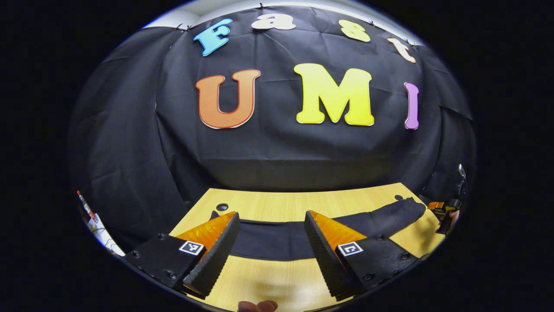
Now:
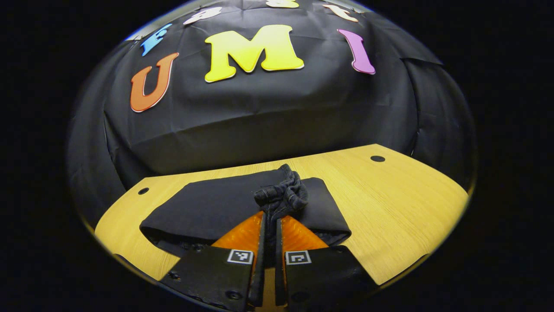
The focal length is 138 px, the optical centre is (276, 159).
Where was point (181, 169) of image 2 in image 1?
[253, 187]
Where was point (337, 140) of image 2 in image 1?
[376, 179]
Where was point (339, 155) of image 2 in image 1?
[375, 192]
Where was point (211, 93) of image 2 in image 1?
[301, 134]
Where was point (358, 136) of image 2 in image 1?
[390, 177]
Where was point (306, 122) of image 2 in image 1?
[362, 167]
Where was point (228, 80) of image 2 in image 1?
[316, 125]
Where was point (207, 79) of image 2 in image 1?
[298, 118]
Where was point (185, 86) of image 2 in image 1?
[274, 118]
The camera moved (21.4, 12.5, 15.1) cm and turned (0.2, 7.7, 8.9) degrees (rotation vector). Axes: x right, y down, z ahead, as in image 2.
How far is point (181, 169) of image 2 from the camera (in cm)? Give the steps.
Same point in image 1: (253, 187)
Lens distortion: too large to triangulate
Estimated depth ≈ 44.2 cm
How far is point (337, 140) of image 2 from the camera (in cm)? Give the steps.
Same point in image 1: (376, 179)
Lens distortion: too large to triangulate
Estimated depth ≈ 47.2 cm
